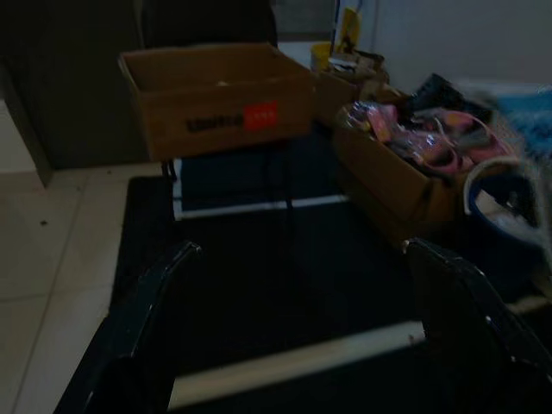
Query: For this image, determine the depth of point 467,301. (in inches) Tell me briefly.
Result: Point 467,301 has a depth from the camera of 3.1 inches.
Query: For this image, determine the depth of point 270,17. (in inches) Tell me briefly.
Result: Point 270,17 has a depth from the camera of 42.6 inches.
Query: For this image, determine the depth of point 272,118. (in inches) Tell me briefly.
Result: Point 272,118 has a depth from the camera of 34.8 inches.
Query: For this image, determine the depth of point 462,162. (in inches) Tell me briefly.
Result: Point 462,162 has a depth from the camera of 39.0 inches.
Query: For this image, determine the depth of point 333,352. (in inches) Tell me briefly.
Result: Point 333,352 has a depth from the camera of 33.7 inches.
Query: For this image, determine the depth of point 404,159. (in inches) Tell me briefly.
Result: Point 404,159 has a depth from the camera of 40.5 inches.
